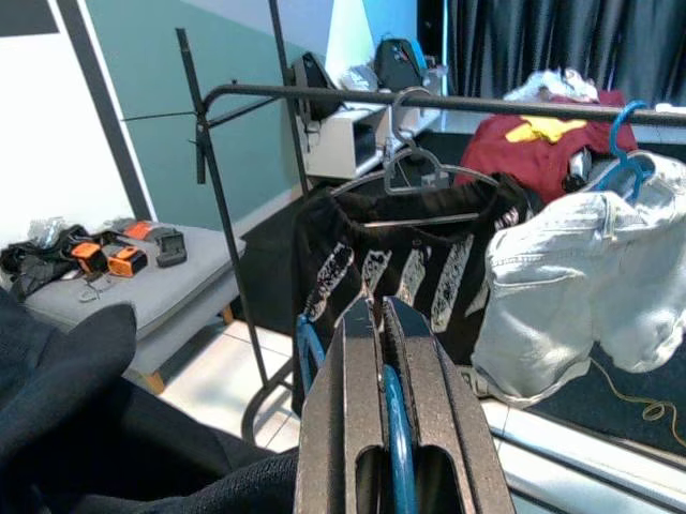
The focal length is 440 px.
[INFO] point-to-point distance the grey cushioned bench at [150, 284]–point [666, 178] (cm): 106.3
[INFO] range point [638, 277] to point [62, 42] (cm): 139.1
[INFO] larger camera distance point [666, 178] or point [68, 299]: point [68, 299]
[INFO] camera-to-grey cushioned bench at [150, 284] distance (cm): 109.7
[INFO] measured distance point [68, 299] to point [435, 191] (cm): 95.2
